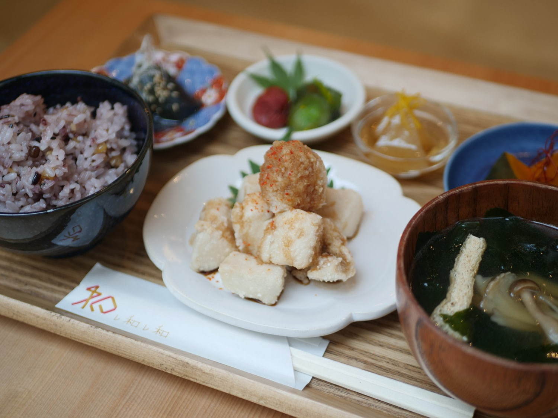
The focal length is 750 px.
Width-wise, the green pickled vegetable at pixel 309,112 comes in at 3.3 centimeters.
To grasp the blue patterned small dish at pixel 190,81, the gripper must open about 9.4 centimeters.
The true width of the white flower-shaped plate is 15.3 centimeters.
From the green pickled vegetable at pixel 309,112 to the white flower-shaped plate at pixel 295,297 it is 17.1 centimeters.
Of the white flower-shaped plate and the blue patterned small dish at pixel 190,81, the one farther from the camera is the blue patterned small dish.
